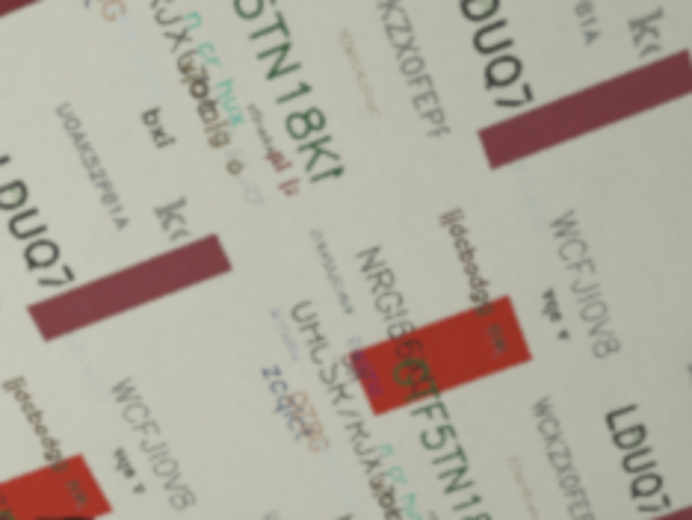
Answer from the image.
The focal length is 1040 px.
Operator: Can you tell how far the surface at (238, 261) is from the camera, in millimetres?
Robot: The surface at (238, 261) sits about 262 mm away.
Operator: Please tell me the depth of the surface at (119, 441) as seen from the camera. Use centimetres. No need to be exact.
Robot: It's 28 cm away.
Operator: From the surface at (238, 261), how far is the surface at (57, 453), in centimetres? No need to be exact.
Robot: Roughly 7 cm.
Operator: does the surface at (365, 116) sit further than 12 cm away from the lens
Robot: yes
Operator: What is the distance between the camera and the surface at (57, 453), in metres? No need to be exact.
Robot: Around 0.28 m.
